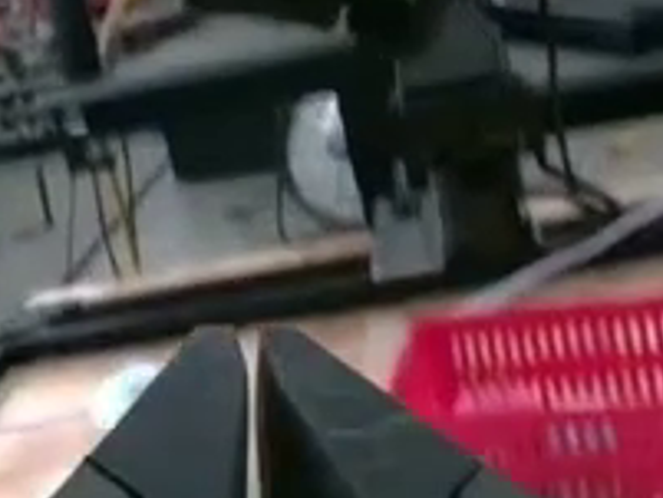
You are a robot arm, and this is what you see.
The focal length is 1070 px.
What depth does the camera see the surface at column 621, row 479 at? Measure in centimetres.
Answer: 41.3 cm.
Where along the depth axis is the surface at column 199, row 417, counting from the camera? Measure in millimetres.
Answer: 83 mm.
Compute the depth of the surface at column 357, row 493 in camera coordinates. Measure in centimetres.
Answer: 7.3 cm.
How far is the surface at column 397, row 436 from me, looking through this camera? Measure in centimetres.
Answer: 8.2 cm.
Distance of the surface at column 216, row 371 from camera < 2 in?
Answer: No.
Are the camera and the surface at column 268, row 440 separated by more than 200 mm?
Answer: No.
